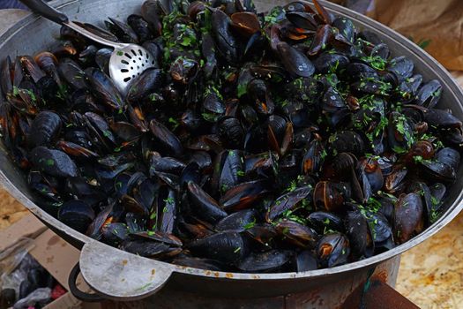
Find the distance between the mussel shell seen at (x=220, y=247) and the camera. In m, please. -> 0.986
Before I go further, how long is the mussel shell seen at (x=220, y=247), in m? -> 0.075
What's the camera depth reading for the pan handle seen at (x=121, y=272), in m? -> 0.899
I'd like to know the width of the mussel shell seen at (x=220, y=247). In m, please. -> 0.035
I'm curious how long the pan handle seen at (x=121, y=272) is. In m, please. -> 0.098
